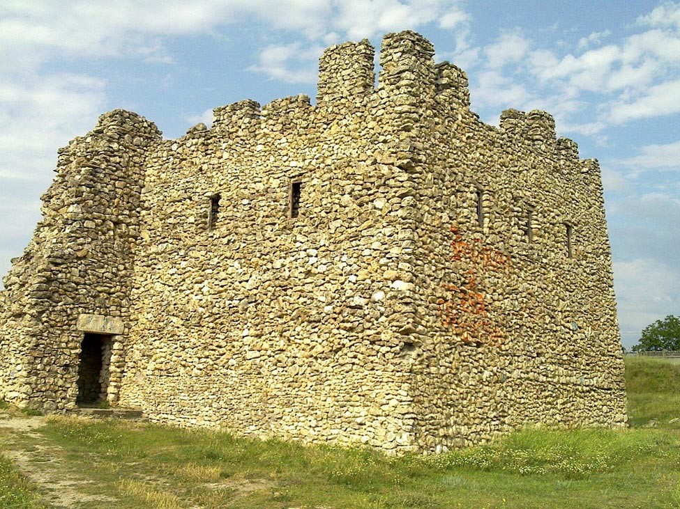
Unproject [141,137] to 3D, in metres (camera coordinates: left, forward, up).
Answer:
(5.55, 18.69, 3.28)

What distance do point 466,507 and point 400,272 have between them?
4873mm

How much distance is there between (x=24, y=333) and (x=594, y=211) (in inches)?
598

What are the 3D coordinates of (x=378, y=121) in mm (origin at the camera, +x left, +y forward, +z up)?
(-780, 13537, 2708)

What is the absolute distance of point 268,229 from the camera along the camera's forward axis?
592 inches

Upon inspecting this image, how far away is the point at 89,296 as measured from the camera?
1710 cm

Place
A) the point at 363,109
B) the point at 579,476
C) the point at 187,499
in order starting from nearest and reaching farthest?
the point at 187,499 → the point at 579,476 → the point at 363,109

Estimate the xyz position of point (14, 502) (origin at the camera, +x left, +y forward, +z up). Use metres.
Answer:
(3.81, 7.83, -2.91)

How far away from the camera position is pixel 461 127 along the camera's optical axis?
14.4 metres

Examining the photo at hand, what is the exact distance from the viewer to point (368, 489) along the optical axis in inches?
377

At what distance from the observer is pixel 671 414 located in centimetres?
2216

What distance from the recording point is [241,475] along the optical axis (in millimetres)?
10489

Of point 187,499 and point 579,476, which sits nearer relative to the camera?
point 187,499

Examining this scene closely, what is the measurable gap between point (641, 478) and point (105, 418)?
11563mm

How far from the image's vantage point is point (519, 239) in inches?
605

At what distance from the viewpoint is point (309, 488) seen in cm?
960

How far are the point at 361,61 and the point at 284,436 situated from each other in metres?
8.05

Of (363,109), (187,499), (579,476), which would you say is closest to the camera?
(187,499)

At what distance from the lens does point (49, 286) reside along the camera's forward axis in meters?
16.4

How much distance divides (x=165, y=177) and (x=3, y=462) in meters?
9.63

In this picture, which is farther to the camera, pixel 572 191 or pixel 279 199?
pixel 572 191

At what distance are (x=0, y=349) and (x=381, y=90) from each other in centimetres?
1136

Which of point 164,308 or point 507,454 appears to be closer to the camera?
point 507,454
